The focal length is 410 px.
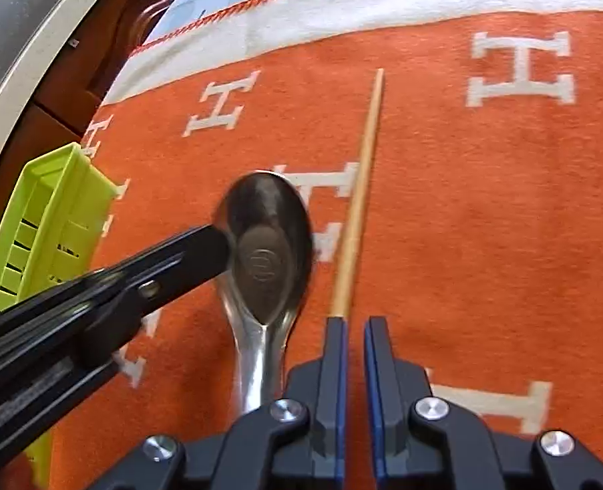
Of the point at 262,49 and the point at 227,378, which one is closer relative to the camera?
the point at 227,378

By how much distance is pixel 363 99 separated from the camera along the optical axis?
0.180 metres

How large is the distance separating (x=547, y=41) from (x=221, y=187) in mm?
175

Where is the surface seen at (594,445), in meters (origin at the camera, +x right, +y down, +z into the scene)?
(0.083, 0.061, 0.086)

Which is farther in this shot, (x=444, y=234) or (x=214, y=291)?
(x=214, y=291)

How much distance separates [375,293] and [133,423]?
0.459ft

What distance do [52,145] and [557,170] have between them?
19.88 inches

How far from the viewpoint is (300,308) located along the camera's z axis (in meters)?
0.156

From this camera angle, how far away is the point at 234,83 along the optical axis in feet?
0.796

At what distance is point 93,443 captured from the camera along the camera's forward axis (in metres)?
0.193

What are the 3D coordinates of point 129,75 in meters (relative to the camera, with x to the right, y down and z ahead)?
(-0.174, -0.162, 0.352)

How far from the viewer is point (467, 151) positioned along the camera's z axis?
143 mm

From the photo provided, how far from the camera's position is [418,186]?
14.9cm

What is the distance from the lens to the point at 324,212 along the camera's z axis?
0.550ft

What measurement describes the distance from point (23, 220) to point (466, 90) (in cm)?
34.9

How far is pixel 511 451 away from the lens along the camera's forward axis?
0.213ft

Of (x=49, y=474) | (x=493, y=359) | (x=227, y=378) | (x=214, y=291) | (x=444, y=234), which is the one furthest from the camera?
(x=49, y=474)

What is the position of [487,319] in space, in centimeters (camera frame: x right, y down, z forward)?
(5.8, 2.4, 11.8)

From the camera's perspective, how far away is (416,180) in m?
0.150

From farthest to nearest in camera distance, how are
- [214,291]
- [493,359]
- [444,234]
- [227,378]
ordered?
1. [214,291]
2. [227,378]
3. [444,234]
4. [493,359]

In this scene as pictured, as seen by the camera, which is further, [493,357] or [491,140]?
[491,140]

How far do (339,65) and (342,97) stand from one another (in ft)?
0.082

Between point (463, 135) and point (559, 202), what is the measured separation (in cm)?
4.8
